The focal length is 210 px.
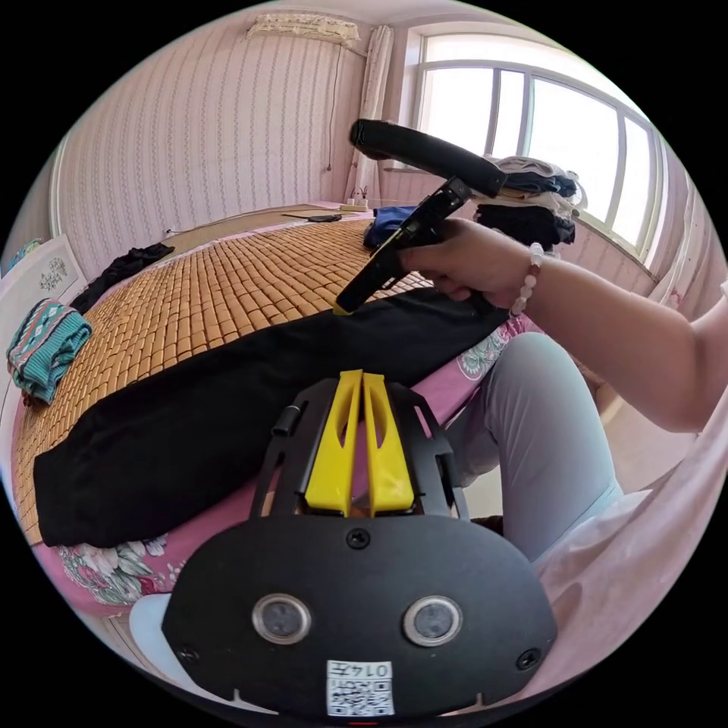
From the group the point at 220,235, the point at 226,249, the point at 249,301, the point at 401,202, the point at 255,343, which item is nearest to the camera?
the point at 255,343

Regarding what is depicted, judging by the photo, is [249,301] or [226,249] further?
[226,249]

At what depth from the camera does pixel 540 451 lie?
275 millimetres

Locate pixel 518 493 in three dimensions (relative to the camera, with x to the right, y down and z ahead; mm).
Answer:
(269, 218, 289)

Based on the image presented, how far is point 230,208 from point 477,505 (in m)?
2.907

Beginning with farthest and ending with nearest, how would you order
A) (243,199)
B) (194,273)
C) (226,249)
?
(243,199)
(226,249)
(194,273)

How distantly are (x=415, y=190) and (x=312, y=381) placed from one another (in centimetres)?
241.4

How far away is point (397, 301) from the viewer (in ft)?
1.253

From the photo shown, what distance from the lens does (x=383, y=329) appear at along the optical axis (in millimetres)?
320

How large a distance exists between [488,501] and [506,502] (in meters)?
0.535

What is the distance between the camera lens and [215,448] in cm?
16.9

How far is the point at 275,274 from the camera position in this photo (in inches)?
20.02

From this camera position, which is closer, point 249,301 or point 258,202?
point 249,301

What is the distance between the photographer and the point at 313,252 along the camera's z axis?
62.9 cm

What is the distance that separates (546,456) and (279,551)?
15.57 inches

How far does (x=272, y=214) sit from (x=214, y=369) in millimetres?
1734

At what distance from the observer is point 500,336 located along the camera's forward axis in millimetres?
430

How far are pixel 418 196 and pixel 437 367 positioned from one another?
7.523ft

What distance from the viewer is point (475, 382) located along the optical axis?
355 mm

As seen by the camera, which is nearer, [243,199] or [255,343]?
[255,343]

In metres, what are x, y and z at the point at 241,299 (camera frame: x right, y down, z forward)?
(-0.281, -0.158, 0.410)

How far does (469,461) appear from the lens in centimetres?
54.6

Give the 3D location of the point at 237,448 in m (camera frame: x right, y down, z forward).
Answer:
(-0.125, 0.074, 0.175)
